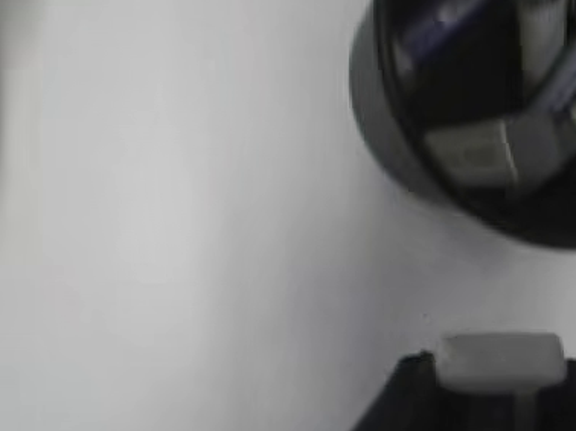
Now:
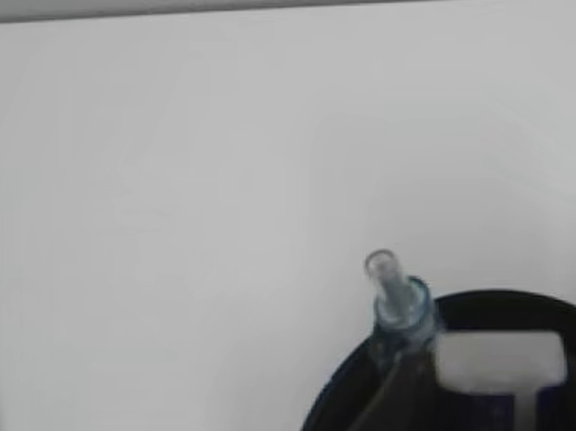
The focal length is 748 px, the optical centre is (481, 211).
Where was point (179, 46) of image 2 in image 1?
out of view
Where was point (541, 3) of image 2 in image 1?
out of view
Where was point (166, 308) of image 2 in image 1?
out of view
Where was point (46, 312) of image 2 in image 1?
out of view
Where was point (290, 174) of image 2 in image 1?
out of view
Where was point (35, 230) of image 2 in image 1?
out of view
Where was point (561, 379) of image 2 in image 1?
on the gripper
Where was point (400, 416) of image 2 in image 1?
on the gripper
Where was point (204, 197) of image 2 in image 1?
out of view
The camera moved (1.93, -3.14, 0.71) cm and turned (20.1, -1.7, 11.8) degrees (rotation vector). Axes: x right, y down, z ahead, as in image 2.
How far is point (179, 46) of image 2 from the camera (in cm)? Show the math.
In image 1: out of view, so can't triangulate
Depth by eye ~ 27.1 cm
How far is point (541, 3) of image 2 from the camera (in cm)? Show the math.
In image 1: out of view, so can't triangulate
Depth by eye ~ 30.7 cm
